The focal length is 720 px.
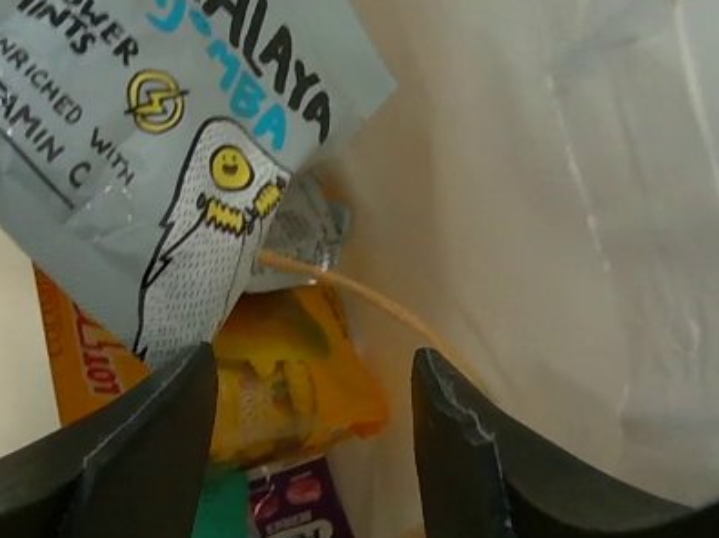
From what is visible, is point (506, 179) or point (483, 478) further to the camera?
point (506, 179)

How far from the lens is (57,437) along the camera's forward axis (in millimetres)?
94

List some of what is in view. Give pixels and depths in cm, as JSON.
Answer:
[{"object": "centre-frame handle", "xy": [375, 298], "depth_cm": 29.0}]

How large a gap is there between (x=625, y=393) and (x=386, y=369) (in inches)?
6.34

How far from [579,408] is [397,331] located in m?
0.128

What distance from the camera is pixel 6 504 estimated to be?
0.064 m

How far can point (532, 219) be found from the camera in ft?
0.589

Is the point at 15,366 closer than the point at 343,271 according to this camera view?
No

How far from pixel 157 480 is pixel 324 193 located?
214 millimetres

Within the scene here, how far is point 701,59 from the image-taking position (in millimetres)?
124

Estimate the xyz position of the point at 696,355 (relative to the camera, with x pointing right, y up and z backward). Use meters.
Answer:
(0.061, -0.016, -0.130)

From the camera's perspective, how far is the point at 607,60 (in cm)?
14.1

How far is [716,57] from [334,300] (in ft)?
0.677

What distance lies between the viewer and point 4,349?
1.164ft

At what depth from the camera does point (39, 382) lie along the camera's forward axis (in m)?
0.357

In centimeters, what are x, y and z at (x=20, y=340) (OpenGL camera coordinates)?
(-17.3, -3.7, -35.7)

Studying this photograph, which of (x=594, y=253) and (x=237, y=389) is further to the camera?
(x=237, y=389)

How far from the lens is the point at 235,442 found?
261mm
